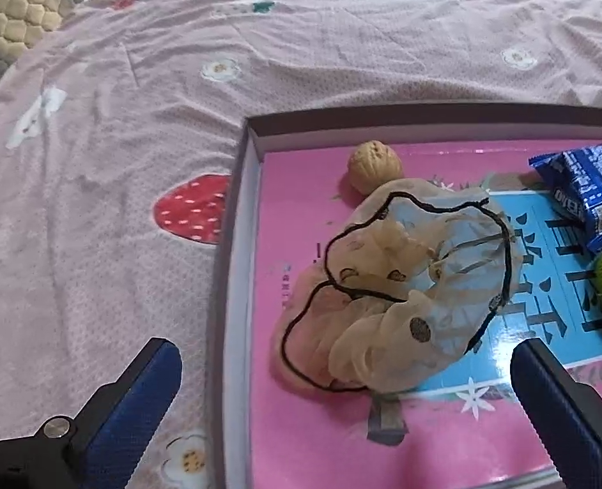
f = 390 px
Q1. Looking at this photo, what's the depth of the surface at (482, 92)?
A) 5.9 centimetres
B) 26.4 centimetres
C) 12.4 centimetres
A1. B)

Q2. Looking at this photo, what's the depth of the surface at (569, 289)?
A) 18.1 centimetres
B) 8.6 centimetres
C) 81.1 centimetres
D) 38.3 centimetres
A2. A)

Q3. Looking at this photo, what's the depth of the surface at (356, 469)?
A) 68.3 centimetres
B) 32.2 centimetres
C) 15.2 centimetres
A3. C)

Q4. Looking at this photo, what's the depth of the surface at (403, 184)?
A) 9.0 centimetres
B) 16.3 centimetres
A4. B)

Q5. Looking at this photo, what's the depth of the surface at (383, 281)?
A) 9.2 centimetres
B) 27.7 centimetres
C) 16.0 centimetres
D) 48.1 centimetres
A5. C)

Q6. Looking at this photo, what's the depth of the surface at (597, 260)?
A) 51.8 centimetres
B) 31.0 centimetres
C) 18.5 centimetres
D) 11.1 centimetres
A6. C)

